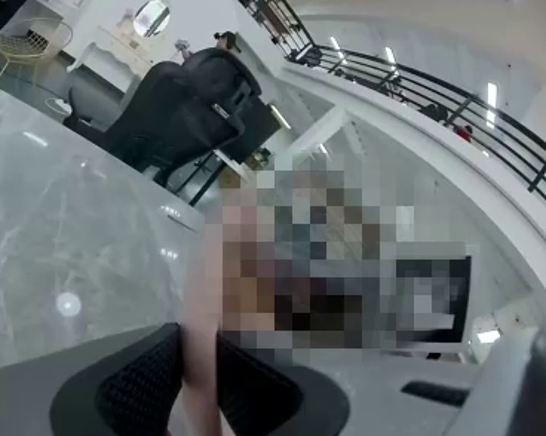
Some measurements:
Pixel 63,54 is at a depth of 164 centimetres.
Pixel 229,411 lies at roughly 8 centimetres from the camera.
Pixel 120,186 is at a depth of 43 centimetres.
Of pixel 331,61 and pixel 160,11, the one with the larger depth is pixel 331,61.
